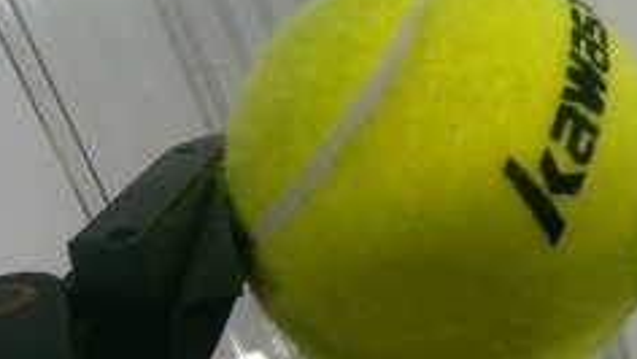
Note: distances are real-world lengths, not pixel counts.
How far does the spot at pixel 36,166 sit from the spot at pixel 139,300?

roughly 11.8 cm

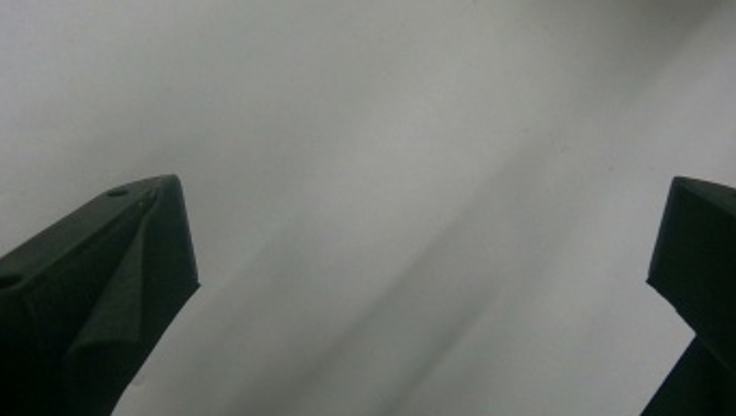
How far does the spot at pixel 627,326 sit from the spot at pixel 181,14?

roughly 15.6 cm

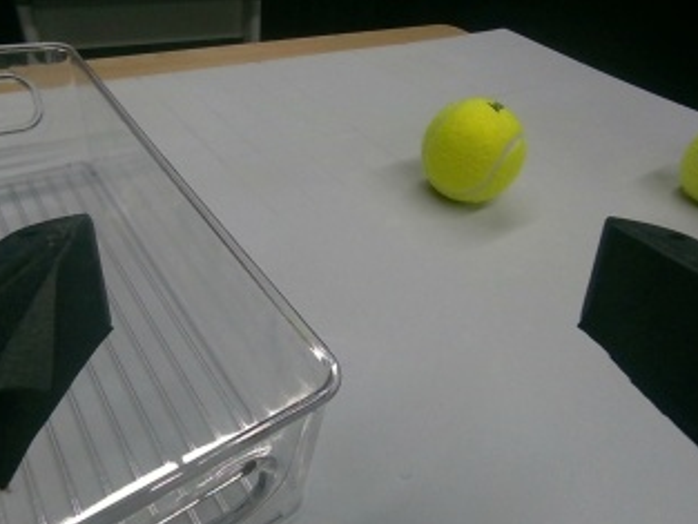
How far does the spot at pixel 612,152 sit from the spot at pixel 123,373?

roughly 43.5 cm

